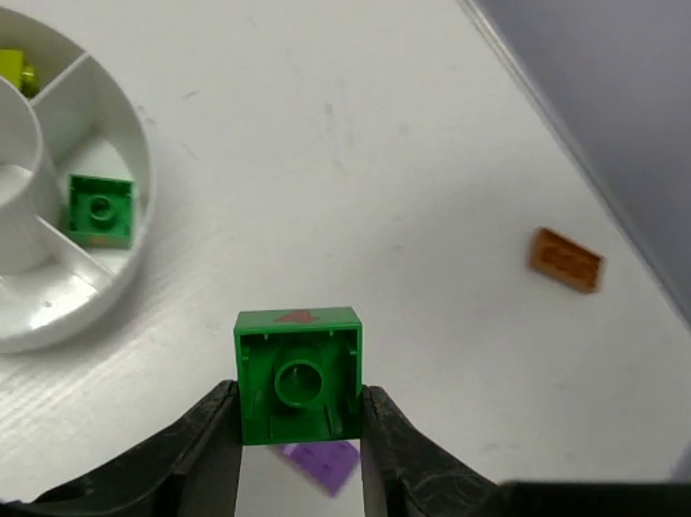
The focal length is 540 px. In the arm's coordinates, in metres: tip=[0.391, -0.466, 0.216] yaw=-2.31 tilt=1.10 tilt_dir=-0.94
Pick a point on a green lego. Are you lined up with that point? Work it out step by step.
Green lego: pixel (298, 375)
Going straight down, the gripper lands at: (302, 397)
Gap right in the image ≈ -0.005 m
Gap up in the image ≈ 0.005 m
Image right, in the arm's axes = (cos(yaw), sin(yaw)) = (cos(-2.31), sin(-2.31)) = (-0.674, -0.739)
Image up, in the arm's axes = (-sin(yaw), cos(yaw)) = (0.739, -0.674)
Move = gap right × image right + gap up × image up = -0.005 × (-0.674, -0.739) + 0.005 × (0.739, -0.674) = (0.007, 0.000) m
New position = tip + move = (0.391, -0.466) + (0.007, 0.000) = (0.398, -0.466) m
Distance to move = √(0.007² + 0.000²) = 0.007 m
Lined up (within 0.02 m)? 0.007 < 0.02, so yes
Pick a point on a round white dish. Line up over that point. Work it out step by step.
Round white dish: pixel (71, 315)
Going straight down, the gripper lands at: (302, 397)
Gap right in the image ≈ -0.070 m
Gap up in the image ≈ 0.043 m
Image right, in the arm's axes = (cos(yaw), sin(yaw)) = (cos(-2.31), sin(-2.31)) = (-0.674, -0.739)
Image up, in the arm's axes = (-sin(yaw), cos(yaw)) = (0.739, -0.674)
Move = gap right × image right + gap up × image up = -0.070 × (-0.674, -0.739) + 0.043 × (0.739, -0.674) = (0.079, 0.023) m
New position = tip + move = (0.391, -0.466) + (0.079, 0.023) = (0.470, -0.443) m
Distance to move = √(0.079² + 0.023²) = 0.082 m
Lined up before moving (within 0.02 m)? 0.082 ≥ 0.02, so no
